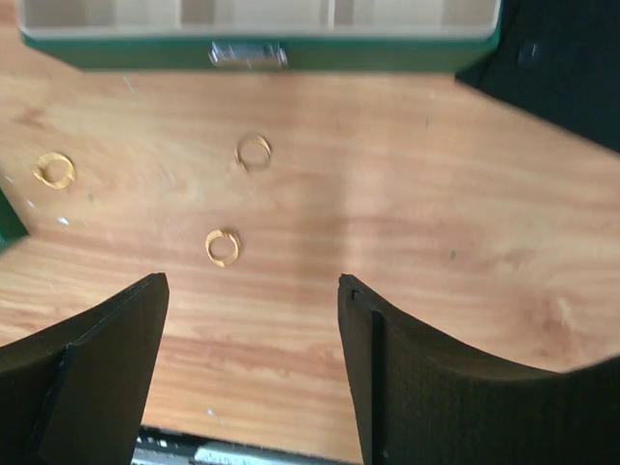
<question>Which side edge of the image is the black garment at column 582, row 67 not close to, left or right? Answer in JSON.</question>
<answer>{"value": "left"}</answer>
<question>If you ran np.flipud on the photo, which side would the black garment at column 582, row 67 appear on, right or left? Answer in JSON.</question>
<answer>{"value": "right"}</answer>
